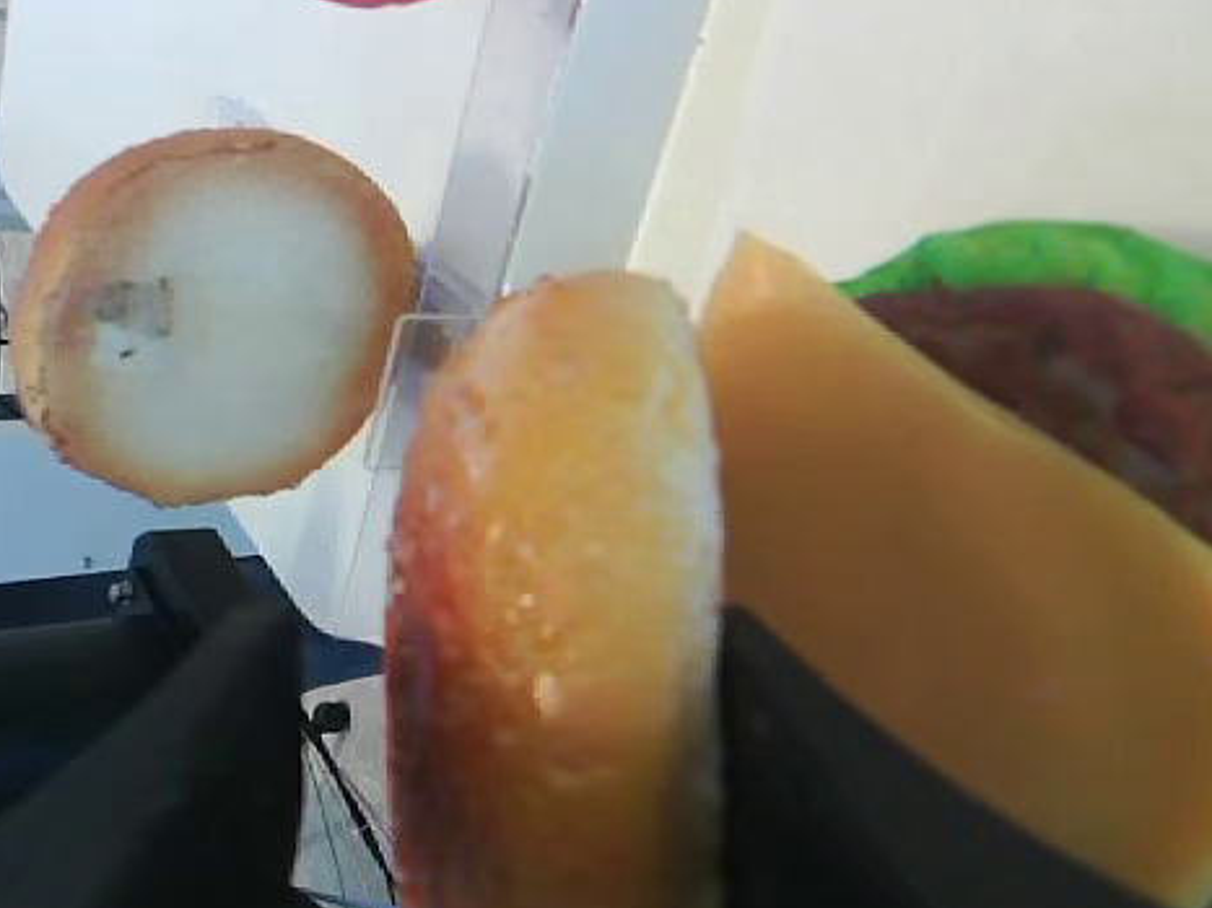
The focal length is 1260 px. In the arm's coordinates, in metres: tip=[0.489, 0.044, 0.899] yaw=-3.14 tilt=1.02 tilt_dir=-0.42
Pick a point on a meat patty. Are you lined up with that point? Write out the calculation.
Meat patty: at (1093, 367)
Spot straight below the gripper: (487, 689)
Offset right in the picture: about 0.023 m
Offset up in the picture: about 0.033 m
Picture right, in the arm's axes = (cos(yaw), sin(yaw)) = (cos(-3.14), sin(-3.14)) = (-1.000, -0.002)
Picture up, in the arm's axes = (-sin(yaw), cos(yaw)) = (0.002, -1.000)
Move = offset right * picture right + offset up * picture up = 0.023 * (-1.000, -0.002) + 0.033 * (0.002, -1.000) = (-0.023, -0.033) m
Target = tip + move = (0.489, 0.044) + (-0.023, -0.033) = (0.466, 0.011) m
Length of the move = sqrt((-0.023)^2 + (-0.033)^2) = 0.040 m
Lined up (within 0.02 m)? 0.040 >= 0.02, so no
